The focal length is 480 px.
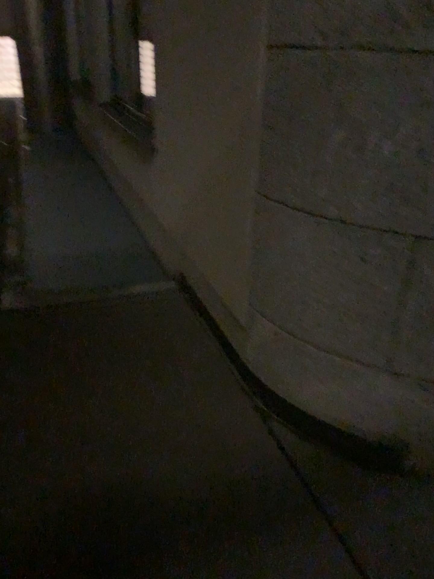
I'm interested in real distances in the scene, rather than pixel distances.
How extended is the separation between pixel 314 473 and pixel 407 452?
0.36 m

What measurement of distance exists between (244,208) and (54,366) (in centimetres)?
125

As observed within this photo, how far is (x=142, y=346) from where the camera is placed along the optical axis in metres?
2.59

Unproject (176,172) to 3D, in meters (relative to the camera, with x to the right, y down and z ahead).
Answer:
(-0.24, -0.67, 2.89)

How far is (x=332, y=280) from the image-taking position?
171cm

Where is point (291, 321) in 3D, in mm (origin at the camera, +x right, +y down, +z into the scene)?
(297, 149, 1895)

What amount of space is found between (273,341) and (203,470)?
0.58 metres

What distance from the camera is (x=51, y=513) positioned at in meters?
1.68

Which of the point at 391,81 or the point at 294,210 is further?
the point at 294,210

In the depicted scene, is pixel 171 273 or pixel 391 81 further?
pixel 171 273

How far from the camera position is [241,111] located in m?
1.90

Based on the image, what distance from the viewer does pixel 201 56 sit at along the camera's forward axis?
2.26 metres

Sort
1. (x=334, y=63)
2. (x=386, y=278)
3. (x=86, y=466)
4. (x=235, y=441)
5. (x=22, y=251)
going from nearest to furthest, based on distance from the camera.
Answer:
(x=334, y=63)
(x=386, y=278)
(x=86, y=466)
(x=235, y=441)
(x=22, y=251)

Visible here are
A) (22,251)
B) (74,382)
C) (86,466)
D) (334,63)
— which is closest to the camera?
(334,63)

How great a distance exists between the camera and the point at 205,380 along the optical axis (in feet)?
7.68

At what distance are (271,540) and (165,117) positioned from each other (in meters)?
2.43

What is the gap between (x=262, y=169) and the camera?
6.00 ft

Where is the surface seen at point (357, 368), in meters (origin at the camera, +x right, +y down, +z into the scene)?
(0.52, 0.31, 1.77)

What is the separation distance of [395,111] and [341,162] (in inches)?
8.8

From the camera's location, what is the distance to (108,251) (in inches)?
146

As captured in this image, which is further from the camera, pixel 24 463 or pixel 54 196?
pixel 54 196

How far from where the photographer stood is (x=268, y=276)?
193 centimetres

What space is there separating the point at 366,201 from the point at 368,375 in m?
0.65
